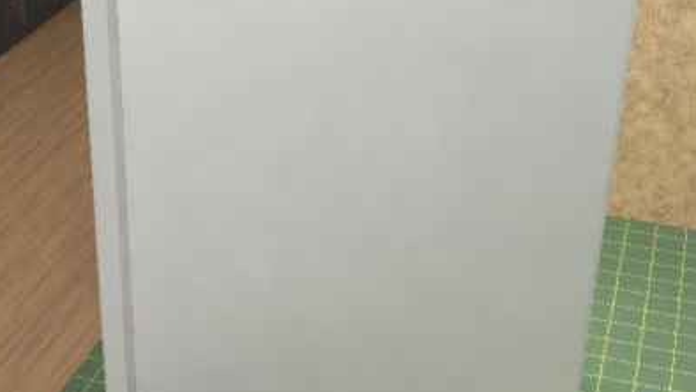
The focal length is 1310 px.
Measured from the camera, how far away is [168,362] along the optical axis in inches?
28.61

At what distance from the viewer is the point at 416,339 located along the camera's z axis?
2.511 feet

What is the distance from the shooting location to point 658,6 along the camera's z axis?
44.77 inches

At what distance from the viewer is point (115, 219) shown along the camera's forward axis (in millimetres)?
695

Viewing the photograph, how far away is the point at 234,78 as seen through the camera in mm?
655

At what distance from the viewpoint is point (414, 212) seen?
72.3 centimetres

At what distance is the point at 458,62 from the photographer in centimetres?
68.5
